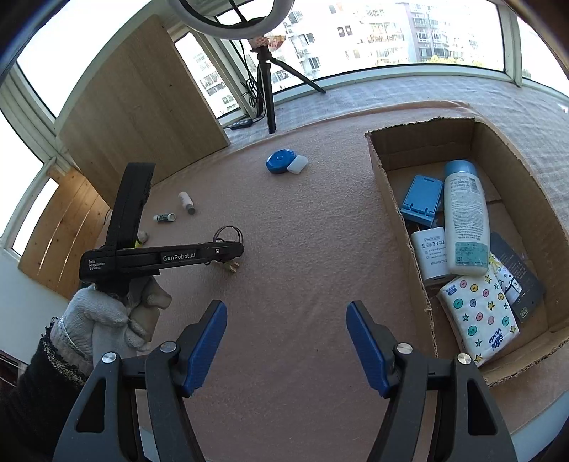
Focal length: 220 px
Input: Looking at this photo, what's the depth of the open cardboard box at column 391, row 199? Reply in plain English.
Output: The camera is 17 cm from the open cardboard box at column 391, row 199.
Input: How far from the camera would you say the lotion bottle at column 464, row 217 is? Reply in plain English.
Output: Roughly 14 cm.
Input: Depth of the clothespin at column 232, row 266 from the viewer? Reply in plain English.
Output: Looks like 27 cm.
Input: does the tripod at column 269, row 92 sit further than 20 cm away from the lens
Output: Yes.
Input: Is the spot at column 276, row 401 more in the foreground than the spot at column 139, row 233?
Output: Yes.
Input: The small tube at column 164, row 217 — depth? Reply in plain English.
Output: It's roughly 39 cm from the lens.
Input: State how much farther from the camera the spot at column 274, row 152 is than the spot at column 332, row 195. Reply in plain English.
Output: Estimated 10 cm.
